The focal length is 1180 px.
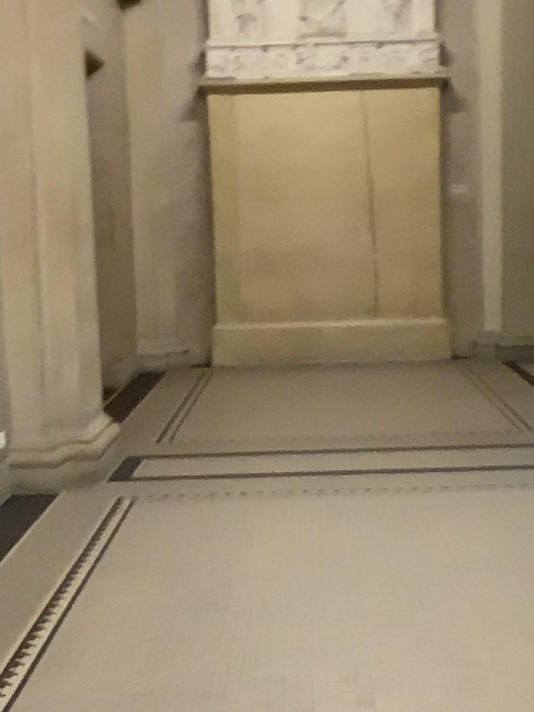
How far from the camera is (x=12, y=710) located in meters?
3.48

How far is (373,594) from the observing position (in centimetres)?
434

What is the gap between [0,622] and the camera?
4.22 meters

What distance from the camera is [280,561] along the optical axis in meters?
4.79
